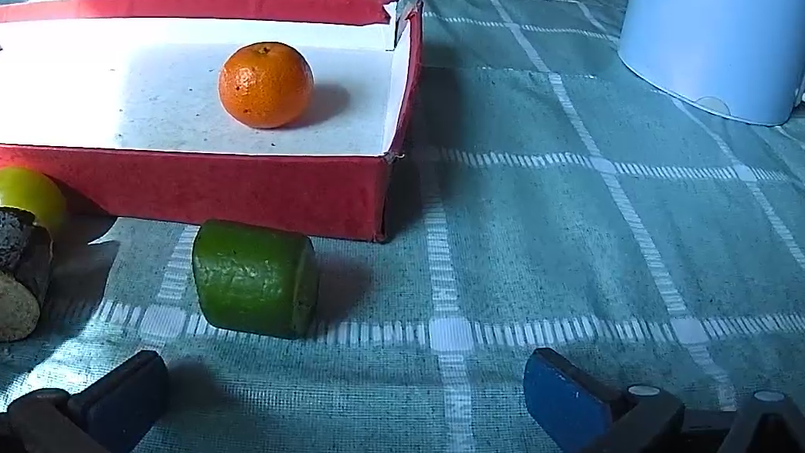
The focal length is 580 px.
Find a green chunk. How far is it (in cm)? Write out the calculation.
Location: (256, 279)
Edge pixels: (246, 332), (262, 227)
Size in pixels = sqrt((262 - 246)**2 + (332 - 227)**2) = 106 px
Actual size ~ 3.1 cm
Distance from the camera = focal length * actual size / size in pixels = 580 * 3.1 / 106 = 17.0 cm
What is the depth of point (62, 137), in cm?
26.3
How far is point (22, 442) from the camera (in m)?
0.076
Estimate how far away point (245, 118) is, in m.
0.260
